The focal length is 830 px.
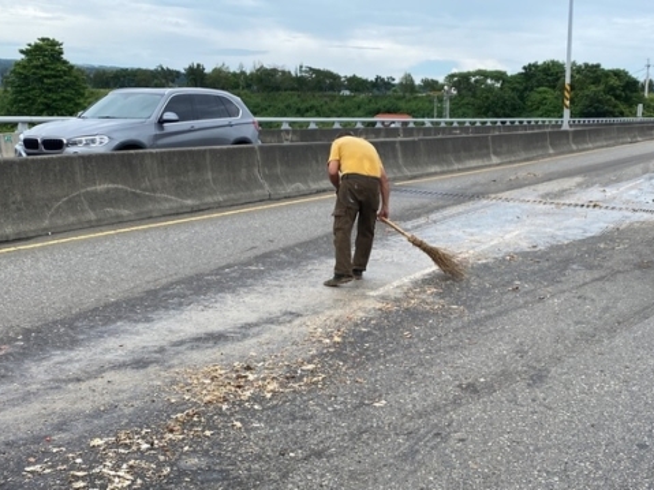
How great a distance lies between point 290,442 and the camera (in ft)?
14.2

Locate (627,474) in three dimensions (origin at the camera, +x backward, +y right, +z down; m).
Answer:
(-3.97, 1.47, 1.12)

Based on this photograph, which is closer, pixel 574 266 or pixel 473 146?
pixel 574 266

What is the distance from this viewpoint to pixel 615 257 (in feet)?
31.3

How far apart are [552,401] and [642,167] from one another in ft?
66.9

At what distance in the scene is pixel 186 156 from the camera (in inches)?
522

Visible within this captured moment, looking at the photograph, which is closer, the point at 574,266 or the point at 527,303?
the point at 527,303

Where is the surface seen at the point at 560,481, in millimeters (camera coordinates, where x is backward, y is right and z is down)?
(-3897, 1113, 1128)

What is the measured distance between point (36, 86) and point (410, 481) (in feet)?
131

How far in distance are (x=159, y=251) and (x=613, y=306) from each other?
16.4 ft

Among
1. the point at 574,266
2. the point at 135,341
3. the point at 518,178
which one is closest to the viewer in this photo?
the point at 135,341

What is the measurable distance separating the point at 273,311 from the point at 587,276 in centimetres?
349

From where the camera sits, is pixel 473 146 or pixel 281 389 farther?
pixel 473 146

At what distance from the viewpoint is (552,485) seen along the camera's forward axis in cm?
386

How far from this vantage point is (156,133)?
1404cm

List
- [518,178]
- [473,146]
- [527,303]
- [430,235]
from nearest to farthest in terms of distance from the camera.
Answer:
[527,303] → [430,235] → [518,178] → [473,146]

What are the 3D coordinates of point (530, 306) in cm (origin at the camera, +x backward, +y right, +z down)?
(-721, 179, 54)

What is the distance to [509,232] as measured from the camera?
11220 millimetres

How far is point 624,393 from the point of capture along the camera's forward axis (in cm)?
504

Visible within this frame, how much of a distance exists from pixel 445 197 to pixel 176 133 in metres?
4.97

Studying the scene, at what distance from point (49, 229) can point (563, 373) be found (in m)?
7.33

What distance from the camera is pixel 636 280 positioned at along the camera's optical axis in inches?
327

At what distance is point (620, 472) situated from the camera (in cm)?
398
